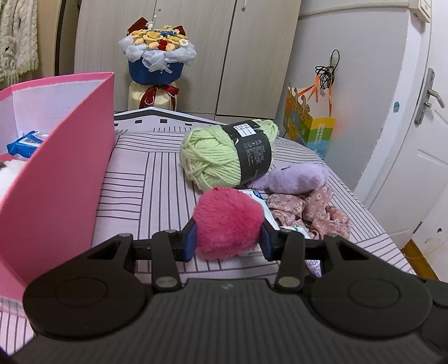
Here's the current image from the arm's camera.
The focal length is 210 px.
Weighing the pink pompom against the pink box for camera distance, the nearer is the pink box.
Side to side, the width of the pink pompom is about 45 millimeters.
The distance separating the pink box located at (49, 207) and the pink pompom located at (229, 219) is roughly 111 millimeters.
